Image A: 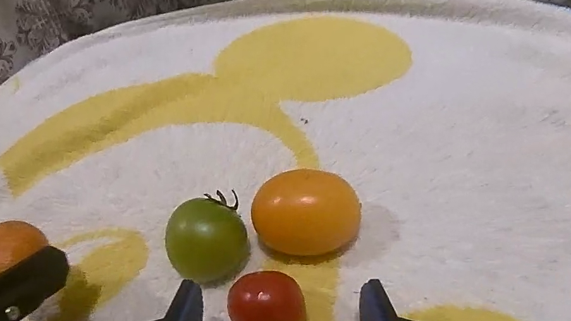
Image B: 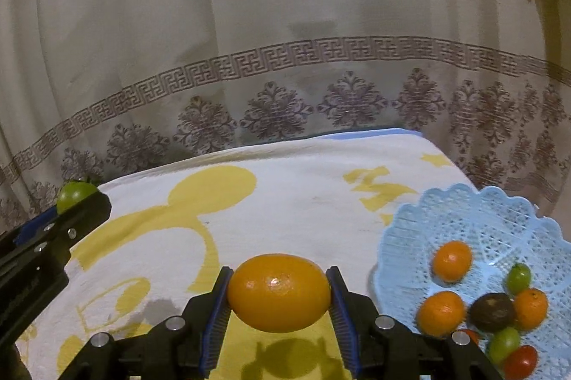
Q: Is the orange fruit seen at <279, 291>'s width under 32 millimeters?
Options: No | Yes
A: No
